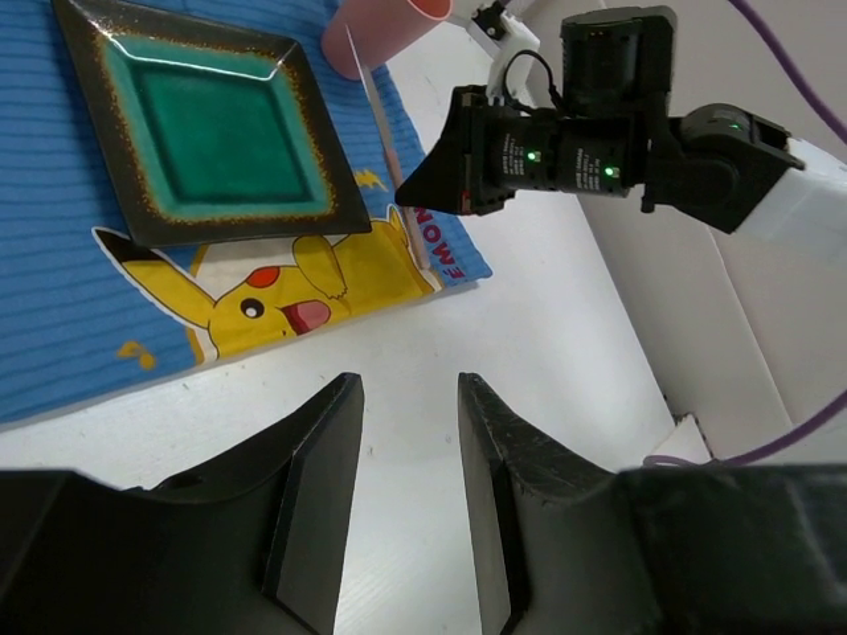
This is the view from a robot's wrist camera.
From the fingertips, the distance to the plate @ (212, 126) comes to 36.3 cm.
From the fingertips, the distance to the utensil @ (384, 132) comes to 44.4 cm.
